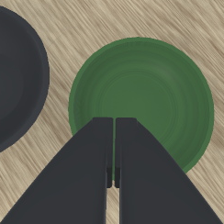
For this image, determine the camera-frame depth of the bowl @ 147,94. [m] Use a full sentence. The bowl @ 147,94 has a depth from the camera of 0.181m.
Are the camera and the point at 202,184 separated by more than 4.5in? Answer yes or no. Yes.
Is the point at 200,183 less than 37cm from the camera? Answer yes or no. Yes.
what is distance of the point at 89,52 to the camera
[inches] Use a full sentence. The distance from the camera to the point at 89,52 is 7.2in.
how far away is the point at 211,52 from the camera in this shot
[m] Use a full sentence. In camera coordinates, the point at 211,52 has a depth of 0.191m.
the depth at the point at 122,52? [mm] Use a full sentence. The point at 122,52 sits 170mm from the camera.
